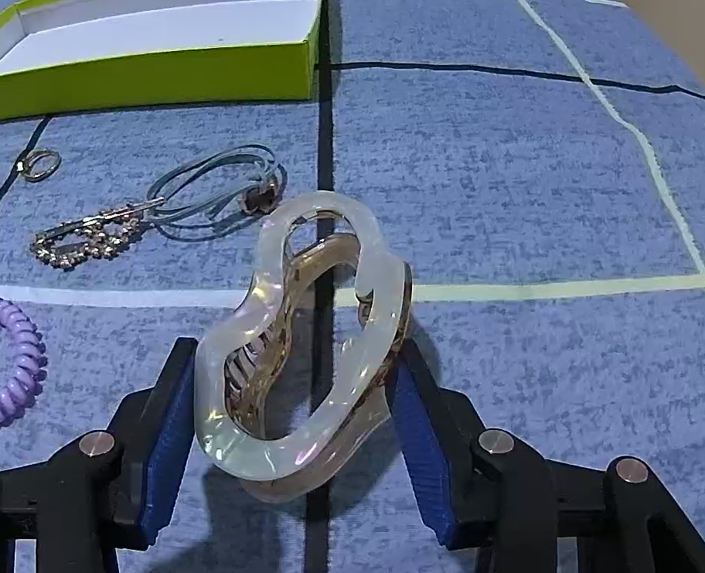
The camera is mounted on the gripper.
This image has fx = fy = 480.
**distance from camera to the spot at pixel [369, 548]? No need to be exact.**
About 5 inches.

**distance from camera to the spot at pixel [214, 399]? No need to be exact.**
About 4 inches.

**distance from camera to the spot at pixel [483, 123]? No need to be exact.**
About 9 inches.

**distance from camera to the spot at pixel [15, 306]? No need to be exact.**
About 6 inches.

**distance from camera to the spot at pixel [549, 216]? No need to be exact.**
About 7 inches.

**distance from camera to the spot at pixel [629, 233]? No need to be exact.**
About 7 inches.

